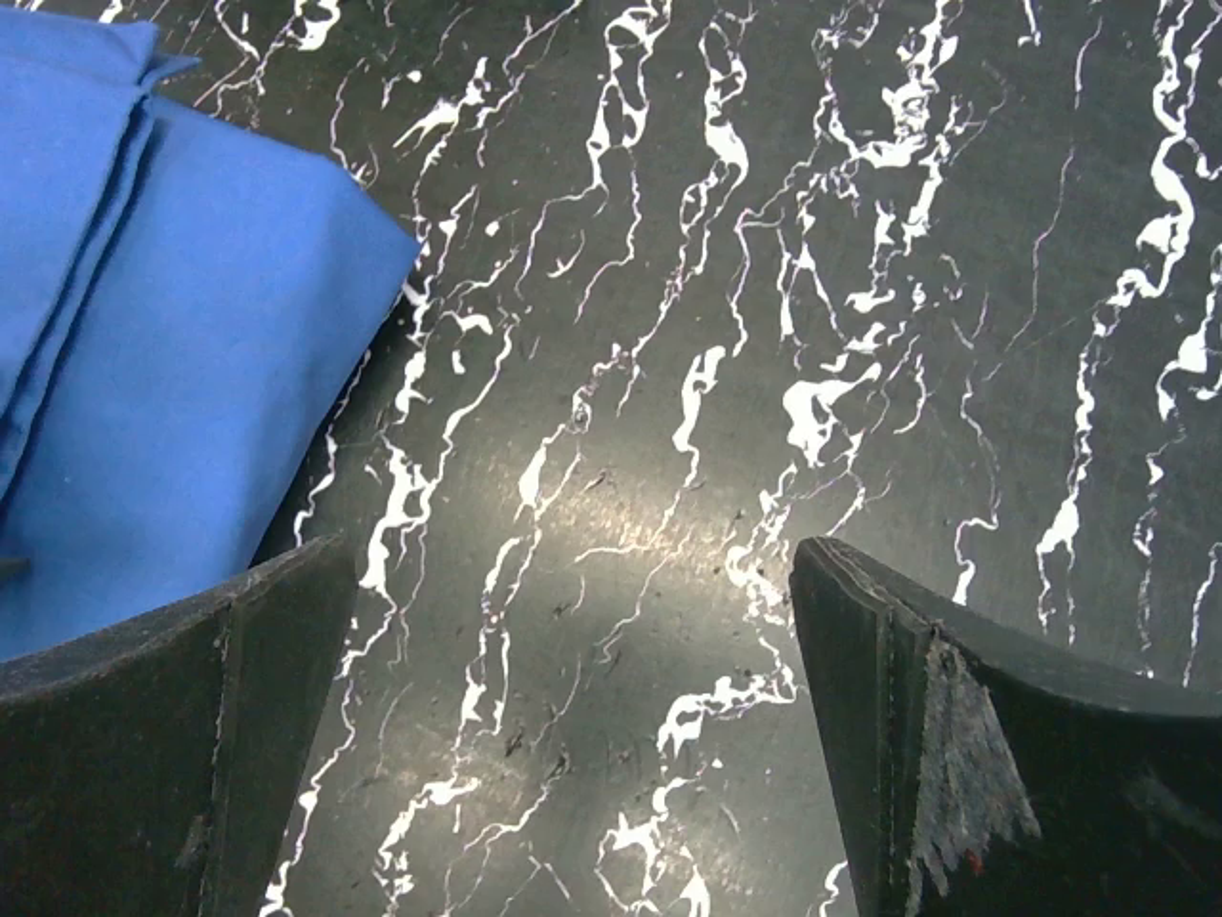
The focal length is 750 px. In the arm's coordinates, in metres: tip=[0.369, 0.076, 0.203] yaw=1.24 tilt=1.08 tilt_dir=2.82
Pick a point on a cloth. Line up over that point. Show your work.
Cloth: at (201, 276)
Going straight down, the gripper lands at: (588, 588)
Gap right in the image: about -0.142 m
Gap up in the image: about 0.112 m
Image right, in the arm's axes = (cos(yaw), sin(yaw)) = (cos(1.24), sin(1.24)) = (0.325, 0.946)
Image up, in the arm's axes = (-sin(yaw), cos(yaw)) = (-0.946, 0.325)
Move = gap right * image right + gap up * image up = -0.142 * (0.325, 0.946) + 0.112 * (-0.946, 0.325) = (-0.152, -0.098) m
Goal = tip + move = (0.369, 0.076) + (-0.152, -0.098) = (0.217, -0.022) m
Distance to move = sqrt((-0.152)^2 + (-0.098)^2) = 0.181 m
Already lined up (within 0.02 m)? 0.181 >= 0.02, so no
